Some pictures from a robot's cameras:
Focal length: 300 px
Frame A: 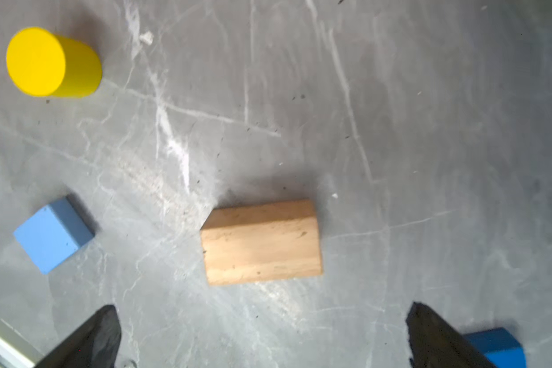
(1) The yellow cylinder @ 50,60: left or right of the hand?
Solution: left
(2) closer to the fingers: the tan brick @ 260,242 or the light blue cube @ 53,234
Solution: tan brick
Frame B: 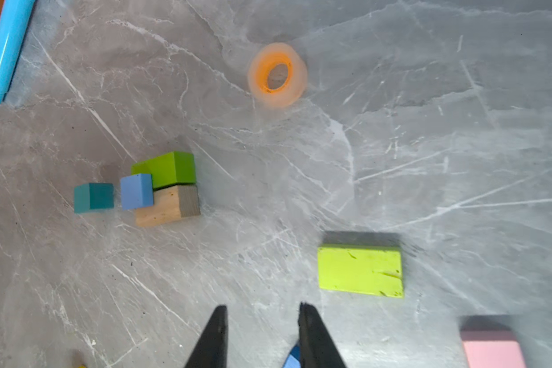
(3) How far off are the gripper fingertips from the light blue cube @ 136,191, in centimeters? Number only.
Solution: 23.1
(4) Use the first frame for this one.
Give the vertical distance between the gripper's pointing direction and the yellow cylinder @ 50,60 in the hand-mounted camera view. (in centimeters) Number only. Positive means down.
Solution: -5.8
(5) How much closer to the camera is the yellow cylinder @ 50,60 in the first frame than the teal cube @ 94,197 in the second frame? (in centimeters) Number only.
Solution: 20.4
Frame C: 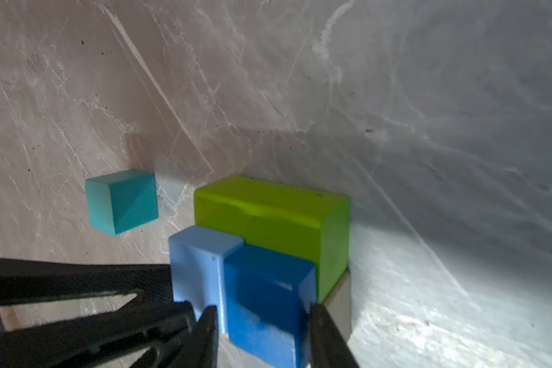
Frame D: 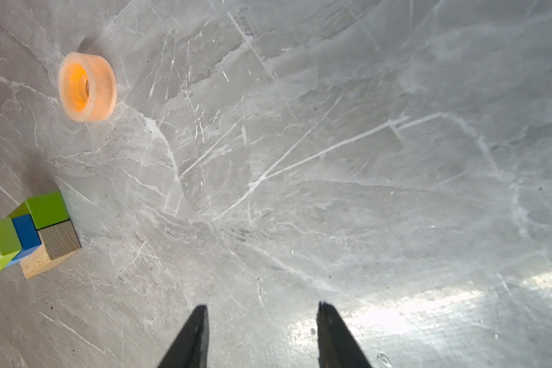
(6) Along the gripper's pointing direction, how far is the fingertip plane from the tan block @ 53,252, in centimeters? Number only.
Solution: 14.9
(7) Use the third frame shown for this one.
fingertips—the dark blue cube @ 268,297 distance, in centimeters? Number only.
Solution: 0.7
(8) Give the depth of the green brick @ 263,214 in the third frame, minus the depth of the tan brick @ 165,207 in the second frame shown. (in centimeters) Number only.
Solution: -18.0
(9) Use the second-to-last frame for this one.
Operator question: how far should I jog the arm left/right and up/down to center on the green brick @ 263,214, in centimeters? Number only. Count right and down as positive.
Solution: [0.1, -1.8]
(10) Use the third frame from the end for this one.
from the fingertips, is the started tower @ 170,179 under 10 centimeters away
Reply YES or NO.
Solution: NO
